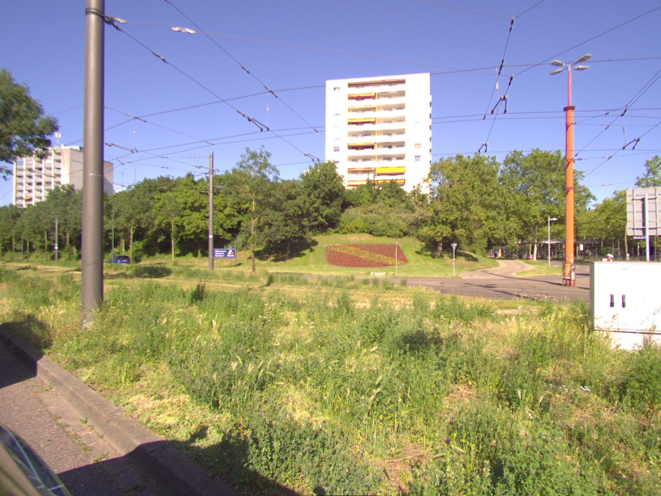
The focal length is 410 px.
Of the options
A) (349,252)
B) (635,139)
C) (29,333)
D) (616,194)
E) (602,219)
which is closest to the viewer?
(29,333)

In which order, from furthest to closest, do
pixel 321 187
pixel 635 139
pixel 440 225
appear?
pixel 321 187 → pixel 440 225 → pixel 635 139

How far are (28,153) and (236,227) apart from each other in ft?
133

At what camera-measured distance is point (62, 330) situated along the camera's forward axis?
6.80m

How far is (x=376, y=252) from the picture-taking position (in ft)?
157

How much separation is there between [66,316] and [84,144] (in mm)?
2966

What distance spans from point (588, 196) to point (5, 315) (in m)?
79.1

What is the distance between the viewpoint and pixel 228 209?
55930 millimetres

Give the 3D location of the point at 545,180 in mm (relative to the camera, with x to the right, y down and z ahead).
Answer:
(37061, -11231, 69144)

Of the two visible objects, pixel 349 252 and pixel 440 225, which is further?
pixel 349 252

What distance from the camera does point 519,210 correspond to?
231ft

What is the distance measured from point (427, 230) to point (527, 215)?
32.2 m

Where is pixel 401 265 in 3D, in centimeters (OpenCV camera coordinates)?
(757, 178, 4322)

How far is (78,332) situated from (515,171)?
75.8m

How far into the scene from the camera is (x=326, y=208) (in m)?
54.2

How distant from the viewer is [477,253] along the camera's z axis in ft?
189

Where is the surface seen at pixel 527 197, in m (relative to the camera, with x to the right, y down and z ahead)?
(36.85, -9.16, 75.21)

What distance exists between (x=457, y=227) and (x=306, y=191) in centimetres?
1893

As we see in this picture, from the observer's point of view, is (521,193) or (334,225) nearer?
(334,225)

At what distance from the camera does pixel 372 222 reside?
175ft

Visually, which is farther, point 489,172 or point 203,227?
point 489,172

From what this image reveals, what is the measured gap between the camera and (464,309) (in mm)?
8987

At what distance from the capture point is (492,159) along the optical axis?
241 feet
